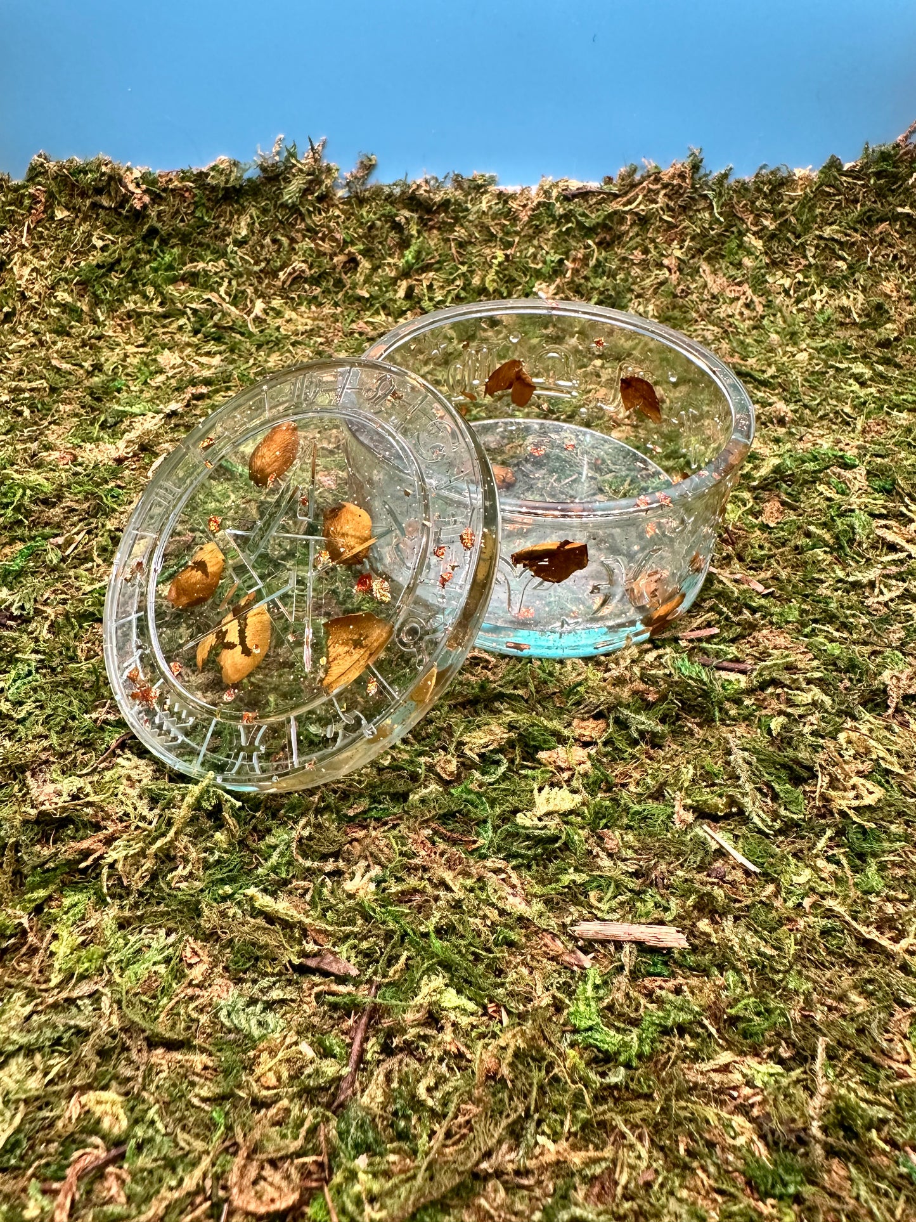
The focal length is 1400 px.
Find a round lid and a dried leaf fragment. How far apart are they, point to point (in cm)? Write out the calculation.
Round lid: at (302, 576), depth ~ 31.6 cm
Dried leaf fragment: at (238, 642), depth ~ 30.5 cm
Gap across the image ~ 1.9 cm
Depth gap = 31.6 - 30.5 = 1.1 cm
Distance = sqrt(gap across the image**2 + depth gap**2) = sqrt(1.9**2 + 1.1**2) = 2.2 cm
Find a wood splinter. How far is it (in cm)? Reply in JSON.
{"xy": [355, 1054], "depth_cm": 25.8}
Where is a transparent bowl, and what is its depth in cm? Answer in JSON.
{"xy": [586, 463], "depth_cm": 38.8}
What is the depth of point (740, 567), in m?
0.36
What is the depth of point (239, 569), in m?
0.32
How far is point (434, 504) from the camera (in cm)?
29.9
